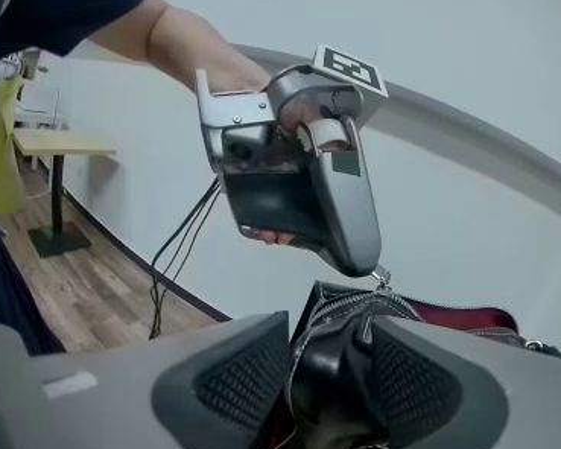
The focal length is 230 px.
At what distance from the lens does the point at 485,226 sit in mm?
752

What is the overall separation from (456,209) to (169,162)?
1464 millimetres

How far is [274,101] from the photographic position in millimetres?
142

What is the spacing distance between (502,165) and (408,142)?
443 millimetres

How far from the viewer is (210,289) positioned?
134.5cm

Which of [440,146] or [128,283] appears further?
[128,283]

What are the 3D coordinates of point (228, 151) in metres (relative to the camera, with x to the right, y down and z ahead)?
(-0.037, -0.050, 0.157)

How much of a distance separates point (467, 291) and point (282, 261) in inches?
35.48

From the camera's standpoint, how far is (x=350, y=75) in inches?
5.70

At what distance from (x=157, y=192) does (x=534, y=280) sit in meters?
2.090

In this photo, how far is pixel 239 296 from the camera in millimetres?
1273

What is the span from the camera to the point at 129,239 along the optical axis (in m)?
1.559

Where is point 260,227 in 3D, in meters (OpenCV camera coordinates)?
(-0.014, 0.002, 0.166)

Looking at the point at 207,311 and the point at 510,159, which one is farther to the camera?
the point at 207,311

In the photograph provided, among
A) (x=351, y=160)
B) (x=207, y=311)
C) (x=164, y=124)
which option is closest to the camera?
(x=351, y=160)

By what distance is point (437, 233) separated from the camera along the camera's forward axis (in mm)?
841

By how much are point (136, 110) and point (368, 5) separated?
1403 millimetres

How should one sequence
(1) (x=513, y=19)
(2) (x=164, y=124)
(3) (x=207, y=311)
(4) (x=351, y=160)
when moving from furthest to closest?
1. (3) (x=207, y=311)
2. (2) (x=164, y=124)
3. (1) (x=513, y=19)
4. (4) (x=351, y=160)

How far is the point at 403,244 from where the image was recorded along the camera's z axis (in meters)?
0.904

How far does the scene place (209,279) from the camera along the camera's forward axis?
132.8 cm

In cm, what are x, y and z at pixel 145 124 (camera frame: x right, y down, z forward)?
(-83.4, -57.6, 126.4)

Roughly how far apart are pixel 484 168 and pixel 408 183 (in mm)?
349

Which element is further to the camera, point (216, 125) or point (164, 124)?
point (164, 124)
